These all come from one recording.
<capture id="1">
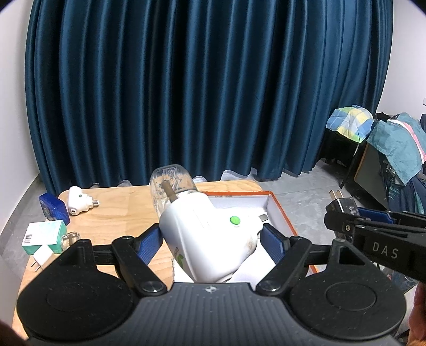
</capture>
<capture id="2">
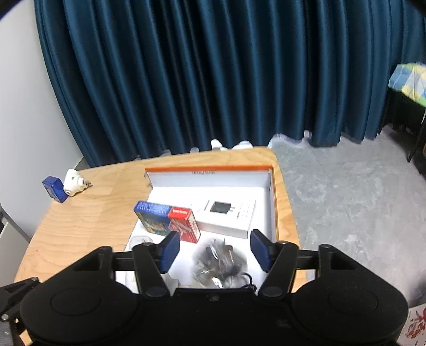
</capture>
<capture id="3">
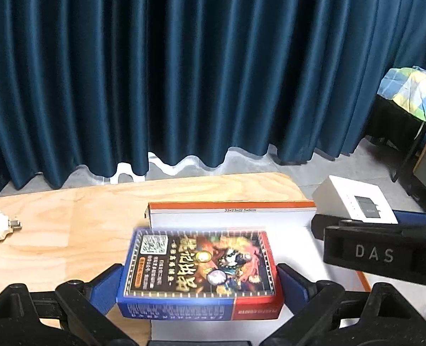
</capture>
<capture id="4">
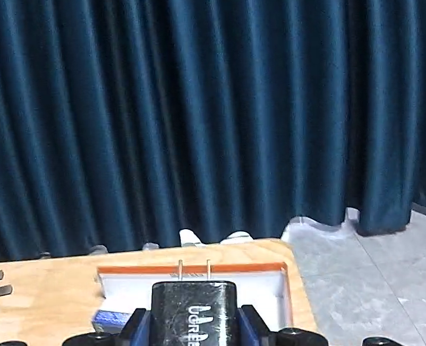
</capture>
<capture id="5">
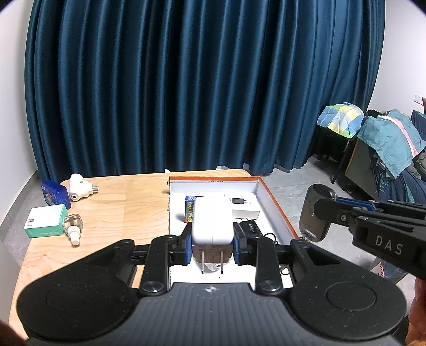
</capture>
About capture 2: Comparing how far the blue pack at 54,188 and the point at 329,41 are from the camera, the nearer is the blue pack at 54,188.
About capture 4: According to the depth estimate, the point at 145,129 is 99.4 centimetres from the camera.
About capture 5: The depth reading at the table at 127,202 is 42.7 centimetres.
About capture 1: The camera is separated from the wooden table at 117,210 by 41.1 centimetres.
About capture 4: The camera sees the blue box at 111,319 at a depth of 34.0 centimetres.
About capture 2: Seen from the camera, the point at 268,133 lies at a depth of 99.0 centimetres.
